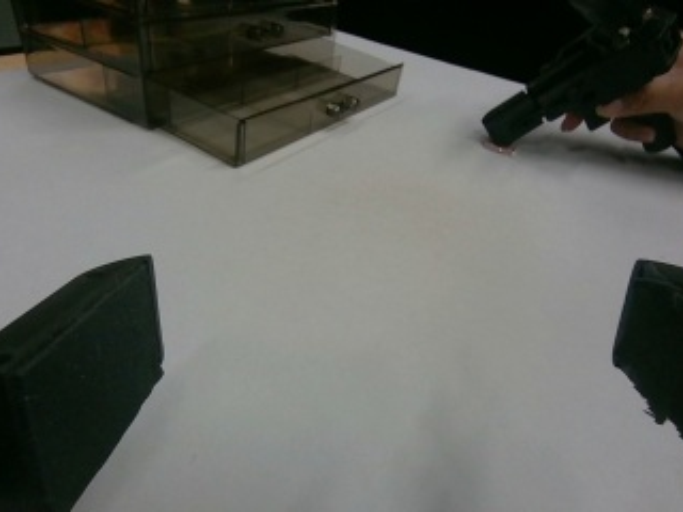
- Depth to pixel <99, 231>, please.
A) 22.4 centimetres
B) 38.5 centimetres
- A)
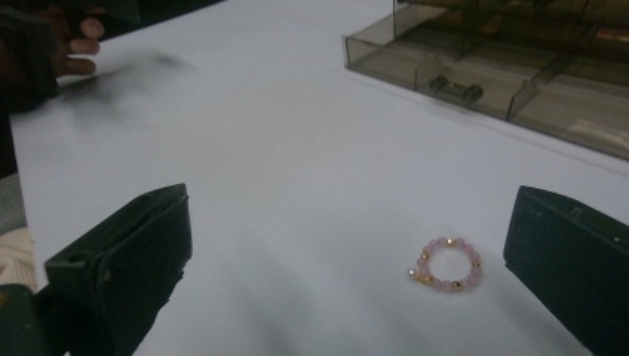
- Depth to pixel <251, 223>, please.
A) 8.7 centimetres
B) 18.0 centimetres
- B)
